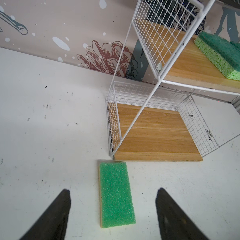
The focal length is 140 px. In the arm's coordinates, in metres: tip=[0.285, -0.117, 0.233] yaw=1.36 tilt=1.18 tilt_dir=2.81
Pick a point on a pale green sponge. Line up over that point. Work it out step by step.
Pale green sponge: pixel (116, 195)
Going straight down, the gripper lands at: (77, 223)
Error right in the picture: about 0.072 m
Error up in the picture: about 0.045 m
Picture right, in the arm's axes = (cos(yaw), sin(yaw)) = (cos(1.36), sin(1.36)) = (0.209, 0.978)
Picture up, in the arm's axes = (-sin(yaw), cos(yaw)) = (-0.978, 0.209)
Move = error right * picture right + error up * picture up = 0.072 * (0.209, 0.978) + 0.045 * (-0.978, 0.209) = (-0.029, 0.080) m
Target = tip + move = (0.285, -0.117) + (-0.029, 0.080) = (0.256, -0.037) m
Distance to move = sqrt((-0.029)^2 + 0.080^2) = 0.085 m
Lined up before moving (within 0.02 m)? 0.085 >= 0.02, so no
